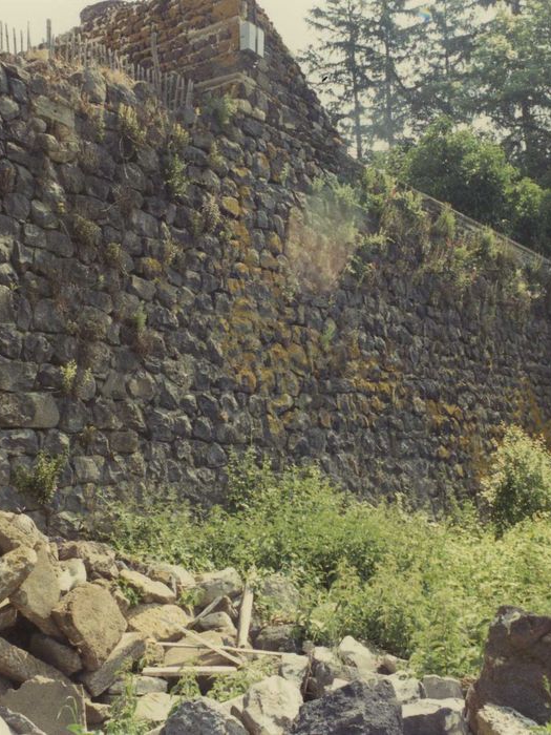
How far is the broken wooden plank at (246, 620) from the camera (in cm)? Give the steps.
Edge pixels: (248, 586), (242, 648)
Physical size ~ 39.8 cm
Apparent size = sqrt((248 - 242)**2 + (648 - 586)**2) = 62 px
Focal length ~ 890 px
Distance = focal length * physical size / apparent size = 890 * 39.8 / 62 = 571.3 cm
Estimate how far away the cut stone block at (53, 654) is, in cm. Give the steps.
Edge pixels: (30, 637), (82, 670)
Physical size ~ 30.1 cm
Apparent size = sqrt((82 - 30)**2 + (670 - 637)**2) = 62 px
Distance = focal length * physical size / apparent size = 890 * 30.1 / 62 = 432.1 cm
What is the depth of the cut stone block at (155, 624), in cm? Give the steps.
Edge pixels: (126, 621), (191, 621)
Physical size ~ 37.8 cm
Apparent size = 191 - 126 = 65 px
Distance = focal length * physical size / apparent size = 890 * 37.8 / 65 = 517.6 cm
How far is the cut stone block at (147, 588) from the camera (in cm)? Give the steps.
Edge pixels: (118, 575), (176, 600)
Physical size ~ 38.7 cm
Apparent size = sqrt((176 - 118)**2 + (600 - 575)**2) = 63 px
Distance = focal length * physical size / apparent size = 890 * 38.7 / 63 = 546.7 cm
